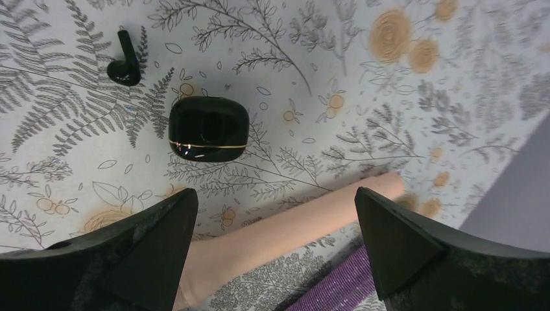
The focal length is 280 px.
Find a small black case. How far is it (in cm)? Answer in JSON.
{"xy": [209, 119], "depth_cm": 18.3}
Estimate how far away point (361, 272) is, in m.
0.281
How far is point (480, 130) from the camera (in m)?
0.300
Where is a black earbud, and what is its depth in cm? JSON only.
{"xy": [122, 69], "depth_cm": 16.6}
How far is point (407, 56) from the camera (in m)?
0.235
